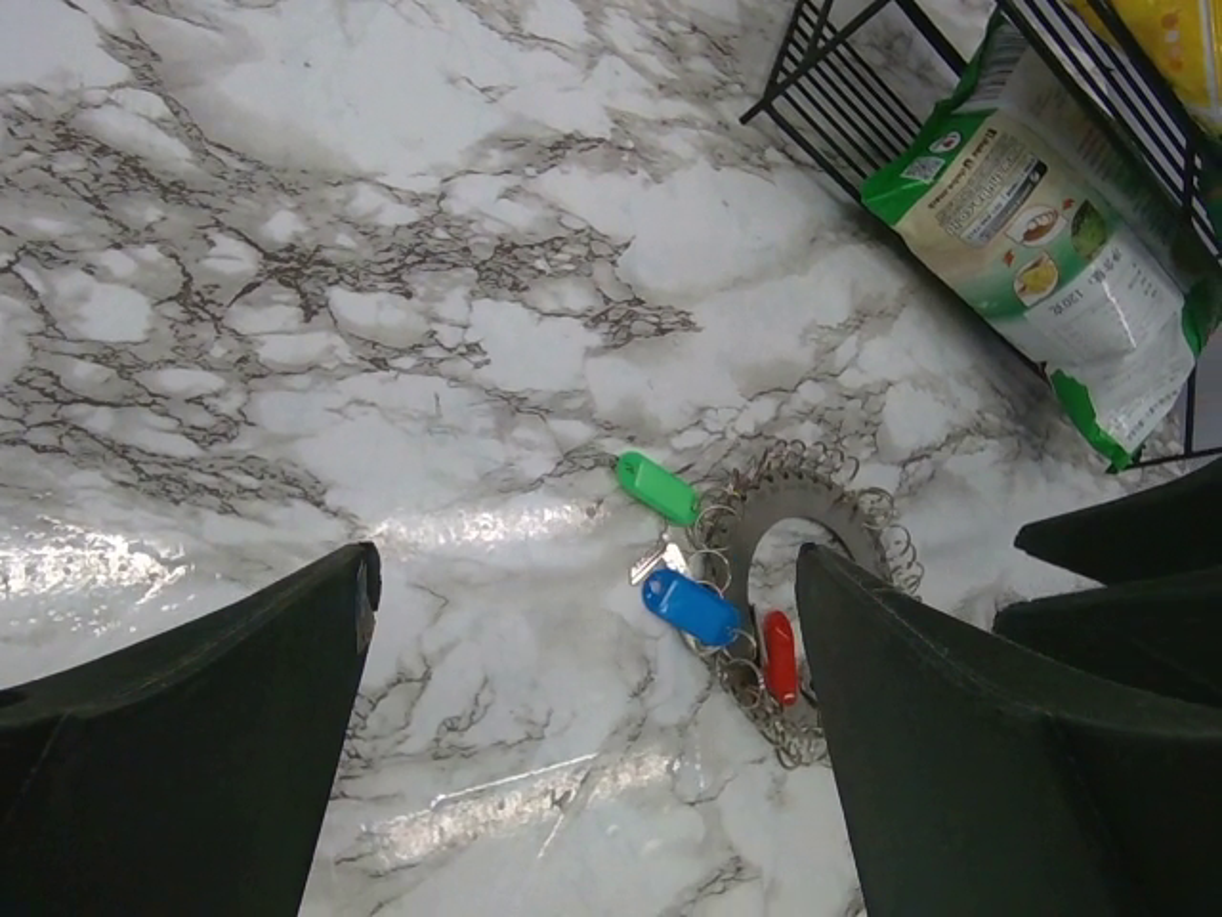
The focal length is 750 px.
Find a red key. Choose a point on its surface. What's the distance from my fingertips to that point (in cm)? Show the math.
Where the fingertips would meet: at (583, 562), depth ≈ 14.9 cm
Red key: at (778, 631), depth ≈ 37.3 cm
Ahead = object depth - fingertip depth = 37.3 - 14.9 = 22.4 cm
Right of the fingertips ≈ 8.7 cm
Down from the fingertips ≈ 6.3 cm
Total distance = √(ahead² + right² + down²) = √(22.4² + 8.7² + 6.3²) = 24.8 cm
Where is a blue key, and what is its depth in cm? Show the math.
Location: (690, 606)
Opposite edges: (645, 579), (735, 633)
Size in pixels = √((735 - 645)² + (633 - 579)²) = 105 px
True size ≈ 4.9 cm
Distance from the camera = focal length × true size / size in pixels = 750 × 4.9 / 105 = 35.0 cm
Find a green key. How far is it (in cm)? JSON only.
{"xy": [663, 491], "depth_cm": 35.1}
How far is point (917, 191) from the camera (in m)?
0.427
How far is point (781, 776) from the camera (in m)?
0.368
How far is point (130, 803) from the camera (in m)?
0.075
